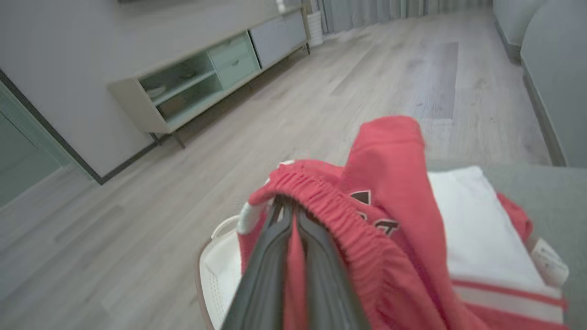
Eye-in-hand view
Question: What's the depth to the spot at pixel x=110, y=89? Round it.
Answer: Maybe 139cm.

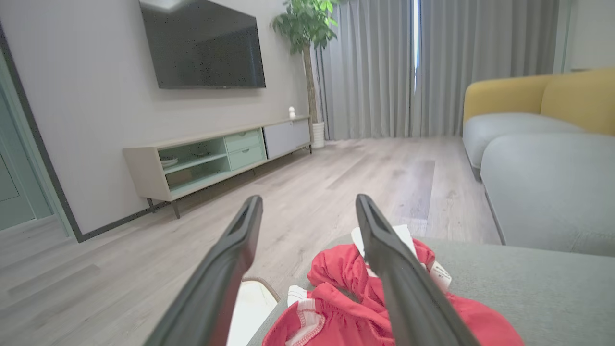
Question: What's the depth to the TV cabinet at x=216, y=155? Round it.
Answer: Maybe 185cm.

